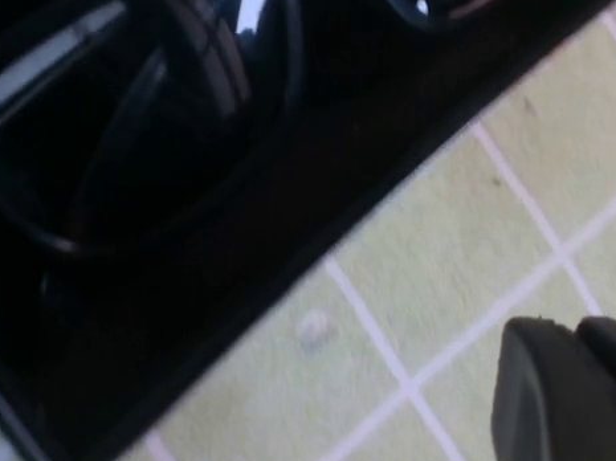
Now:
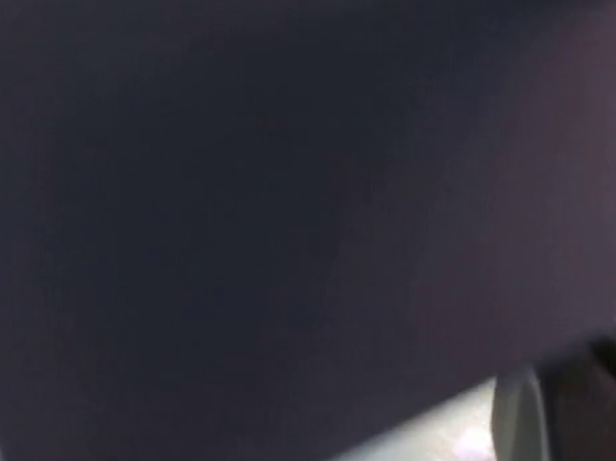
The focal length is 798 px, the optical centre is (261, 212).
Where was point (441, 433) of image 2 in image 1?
[300, 311]
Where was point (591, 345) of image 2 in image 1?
on the gripper
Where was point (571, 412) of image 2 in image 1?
on the gripper
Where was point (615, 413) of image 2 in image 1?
on the gripper
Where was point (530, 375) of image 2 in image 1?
on the gripper
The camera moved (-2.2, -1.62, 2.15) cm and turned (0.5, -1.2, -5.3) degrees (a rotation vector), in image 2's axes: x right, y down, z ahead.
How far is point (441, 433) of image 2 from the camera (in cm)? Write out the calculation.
In image 1: (300, 311)
Lens distortion: small
Corrected for the turn = (300, 311) rotated by (-0.5, 1.2, 5.3) degrees = (307, 322)
Parallax in x = 307 - 441 = -134 px
Pixels from centre = 307 - 261 = 46 px
Depth = (focal length * move right - pixels from centre * move ahead) / parallax = (798 * (-2.2) - 46 * 2.15) / (-134) = (-1755.6 - 98.9) / (-134) = -1854.5 / (-134) = 13.8 cm
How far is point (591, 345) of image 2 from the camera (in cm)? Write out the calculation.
In image 1: it moves with the camera, so can't triangulate
Depth by eye ~ 10.1 cm
